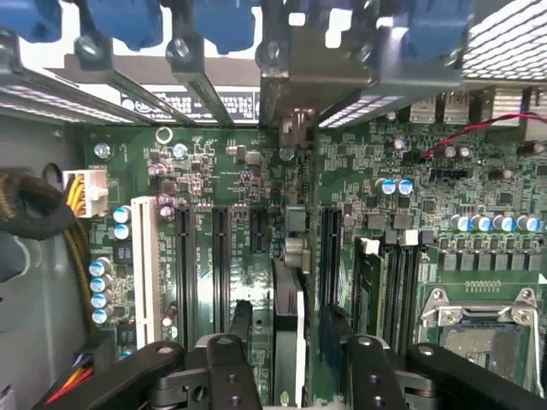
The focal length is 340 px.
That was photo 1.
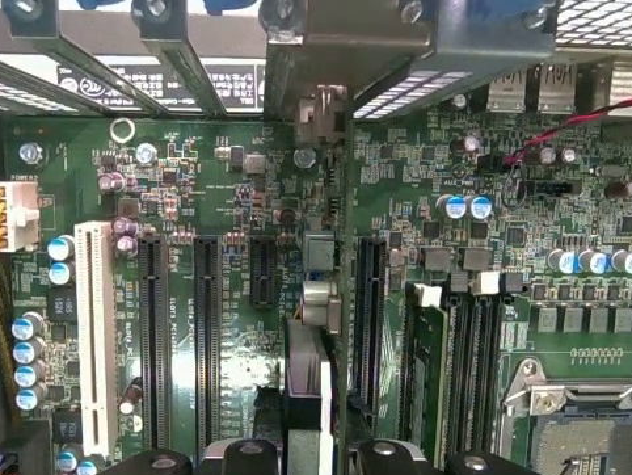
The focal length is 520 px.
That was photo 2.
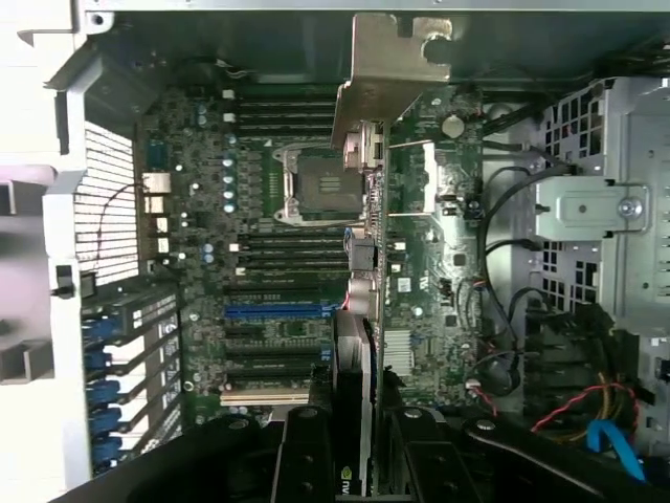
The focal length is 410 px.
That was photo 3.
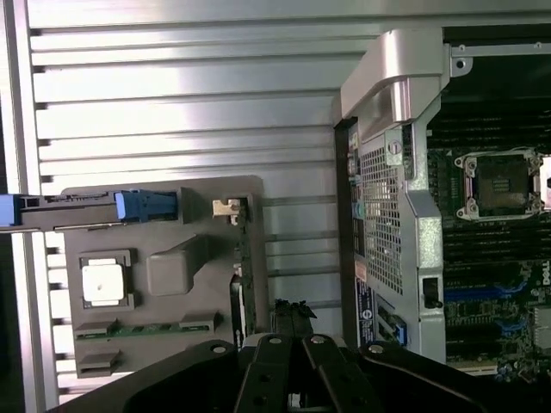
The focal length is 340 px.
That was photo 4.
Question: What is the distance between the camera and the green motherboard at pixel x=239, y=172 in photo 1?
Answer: 186 mm

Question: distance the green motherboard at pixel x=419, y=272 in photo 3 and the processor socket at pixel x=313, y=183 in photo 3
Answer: 129 mm

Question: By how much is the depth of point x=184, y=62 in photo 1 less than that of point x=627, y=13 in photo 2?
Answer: 55 mm

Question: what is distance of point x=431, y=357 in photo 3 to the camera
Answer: 395 mm

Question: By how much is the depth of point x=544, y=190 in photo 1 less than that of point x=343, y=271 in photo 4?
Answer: 172 mm

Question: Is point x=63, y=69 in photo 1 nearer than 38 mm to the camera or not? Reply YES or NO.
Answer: NO

